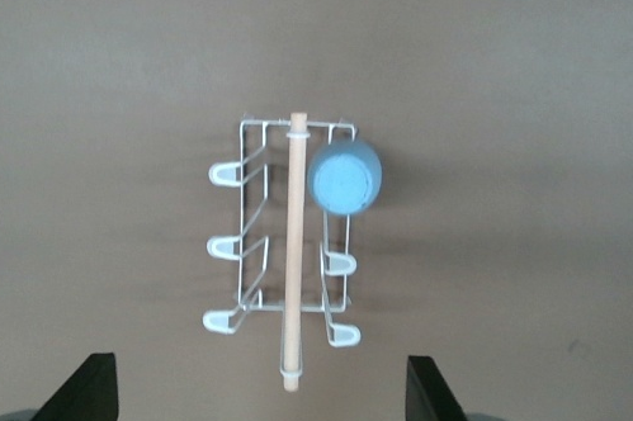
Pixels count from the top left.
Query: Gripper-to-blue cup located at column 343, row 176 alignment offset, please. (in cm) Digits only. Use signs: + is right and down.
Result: 5.4, -5.8
